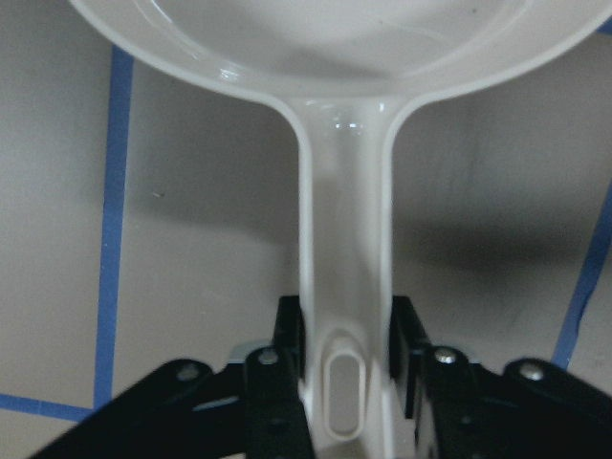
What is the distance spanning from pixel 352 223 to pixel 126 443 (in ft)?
0.319

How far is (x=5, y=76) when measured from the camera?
0.200 meters

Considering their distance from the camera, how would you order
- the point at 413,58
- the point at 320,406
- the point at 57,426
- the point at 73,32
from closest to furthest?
the point at 320,406, the point at 413,58, the point at 73,32, the point at 57,426

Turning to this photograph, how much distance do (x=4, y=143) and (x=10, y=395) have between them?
12.5cm

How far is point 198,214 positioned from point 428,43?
123 mm

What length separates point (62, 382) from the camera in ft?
0.722

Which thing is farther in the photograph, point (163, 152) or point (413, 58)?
point (163, 152)

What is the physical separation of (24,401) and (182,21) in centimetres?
19.9

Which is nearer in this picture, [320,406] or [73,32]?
[320,406]

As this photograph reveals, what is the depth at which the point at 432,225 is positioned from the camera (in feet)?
0.683

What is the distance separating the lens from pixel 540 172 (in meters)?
0.205

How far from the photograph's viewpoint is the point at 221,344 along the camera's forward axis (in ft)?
0.711

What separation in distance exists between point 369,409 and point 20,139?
19.3 cm

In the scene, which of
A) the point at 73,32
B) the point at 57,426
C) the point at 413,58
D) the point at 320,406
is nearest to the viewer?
the point at 320,406

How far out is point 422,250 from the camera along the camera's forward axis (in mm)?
210

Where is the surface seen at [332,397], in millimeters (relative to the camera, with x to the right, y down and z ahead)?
(8, 59, 154)

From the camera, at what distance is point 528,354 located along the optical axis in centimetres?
21.7

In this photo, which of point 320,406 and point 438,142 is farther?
point 438,142

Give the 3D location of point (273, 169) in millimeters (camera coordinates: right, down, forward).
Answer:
(-17, -27, 204)

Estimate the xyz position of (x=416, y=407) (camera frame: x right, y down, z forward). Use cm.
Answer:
(2.8, 4.7, 11.5)

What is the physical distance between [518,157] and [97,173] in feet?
0.641

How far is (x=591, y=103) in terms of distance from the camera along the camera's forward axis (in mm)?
200

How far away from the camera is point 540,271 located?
0.692 feet
